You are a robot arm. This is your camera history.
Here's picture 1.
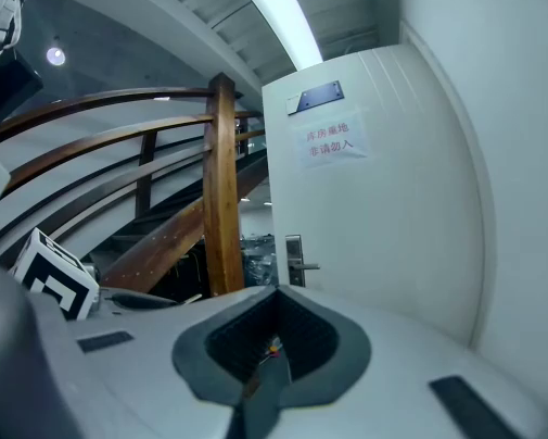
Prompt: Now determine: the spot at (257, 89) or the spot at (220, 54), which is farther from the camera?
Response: the spot at (257, 89)

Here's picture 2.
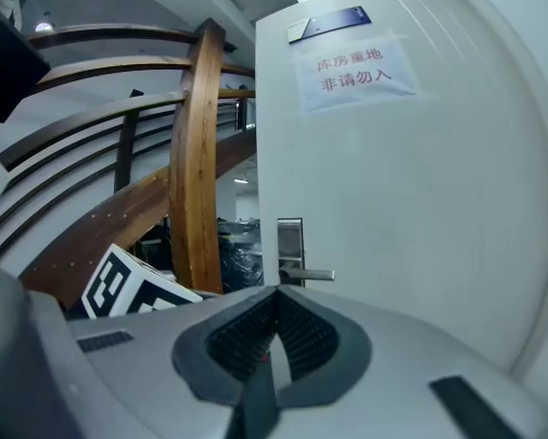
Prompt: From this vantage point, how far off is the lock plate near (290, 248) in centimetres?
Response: roughly 42.4 cm

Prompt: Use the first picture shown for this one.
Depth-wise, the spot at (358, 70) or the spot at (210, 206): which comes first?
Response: the spot at (358, 70)

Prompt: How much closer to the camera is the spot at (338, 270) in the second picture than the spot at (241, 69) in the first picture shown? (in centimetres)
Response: 54.9 cm

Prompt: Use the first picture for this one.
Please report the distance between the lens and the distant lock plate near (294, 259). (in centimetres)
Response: roughly 69.8 cm

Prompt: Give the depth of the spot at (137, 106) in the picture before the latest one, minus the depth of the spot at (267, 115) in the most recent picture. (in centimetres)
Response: 90.3 cm

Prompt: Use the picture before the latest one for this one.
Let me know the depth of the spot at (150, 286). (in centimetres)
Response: roughly 61.4 cm

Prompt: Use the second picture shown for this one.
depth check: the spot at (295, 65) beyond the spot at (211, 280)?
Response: no

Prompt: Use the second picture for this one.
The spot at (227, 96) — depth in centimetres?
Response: roughly 75.5 cm

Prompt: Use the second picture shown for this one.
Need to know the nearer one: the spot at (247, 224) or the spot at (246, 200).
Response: the spot at (247, 224)

